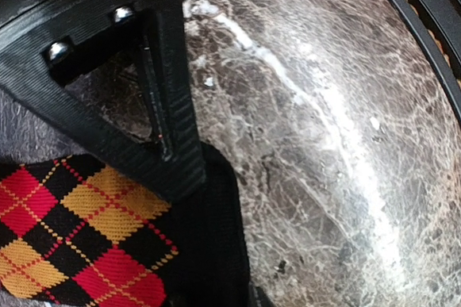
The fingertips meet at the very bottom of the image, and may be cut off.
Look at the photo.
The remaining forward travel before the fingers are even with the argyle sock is 2.9 centimetres.
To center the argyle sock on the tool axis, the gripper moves 7.4 centimetres to the left and 0.5 centimetres up.
